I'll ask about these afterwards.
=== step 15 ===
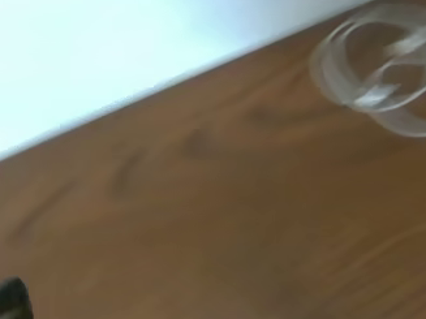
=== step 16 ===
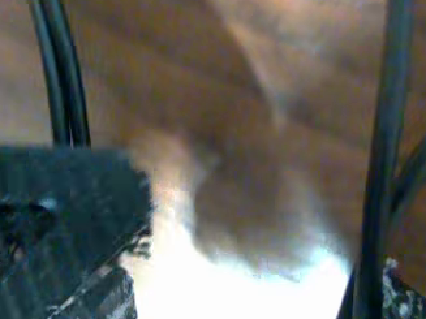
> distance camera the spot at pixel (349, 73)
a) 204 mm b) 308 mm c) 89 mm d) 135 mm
c
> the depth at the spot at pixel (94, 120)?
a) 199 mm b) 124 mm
b
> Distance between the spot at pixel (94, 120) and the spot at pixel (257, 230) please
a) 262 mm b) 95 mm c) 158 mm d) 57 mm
d
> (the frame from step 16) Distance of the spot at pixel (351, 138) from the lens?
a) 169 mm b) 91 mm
b
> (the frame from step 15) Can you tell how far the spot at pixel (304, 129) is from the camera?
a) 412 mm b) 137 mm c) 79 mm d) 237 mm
a
